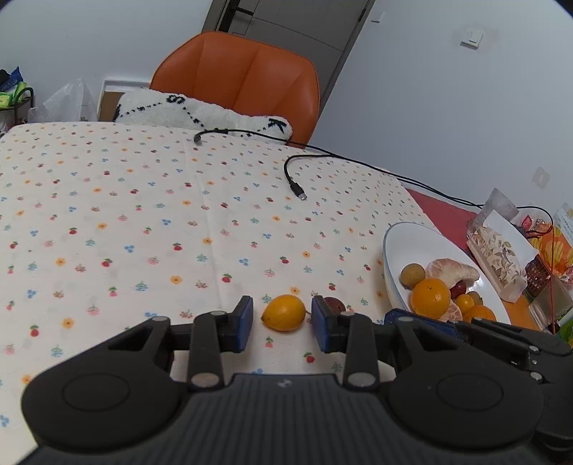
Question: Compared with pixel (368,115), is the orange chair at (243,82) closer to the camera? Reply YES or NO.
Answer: YES

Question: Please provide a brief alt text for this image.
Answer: Black gripper at a small orange fruit on a patterned table

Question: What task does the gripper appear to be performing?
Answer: Picking up a small round fruit

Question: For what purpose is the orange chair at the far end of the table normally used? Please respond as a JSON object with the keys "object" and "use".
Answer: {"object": "orange chair", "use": "sitting"}

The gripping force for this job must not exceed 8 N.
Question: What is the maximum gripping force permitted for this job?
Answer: The maximum permitted gripping force is 8 N.

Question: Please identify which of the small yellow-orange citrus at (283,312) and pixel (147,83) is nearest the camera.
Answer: The small yellow-orange citrus at (283,312)

